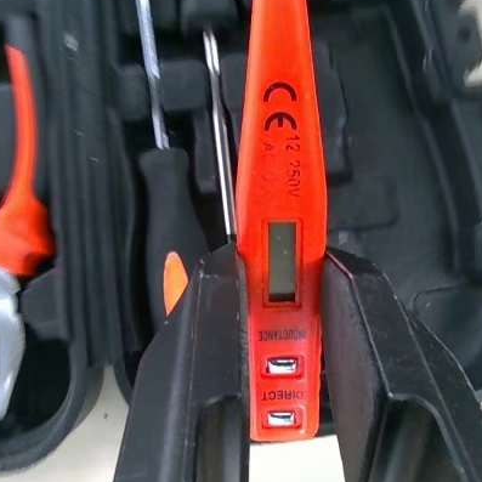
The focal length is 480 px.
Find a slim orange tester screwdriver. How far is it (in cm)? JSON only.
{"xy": [281, 182], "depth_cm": 8.6}
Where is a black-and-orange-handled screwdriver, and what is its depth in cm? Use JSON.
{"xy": [175, 234], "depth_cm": 16.6}
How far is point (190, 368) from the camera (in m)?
0.062
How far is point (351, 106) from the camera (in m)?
0.181
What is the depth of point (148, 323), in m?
0.166
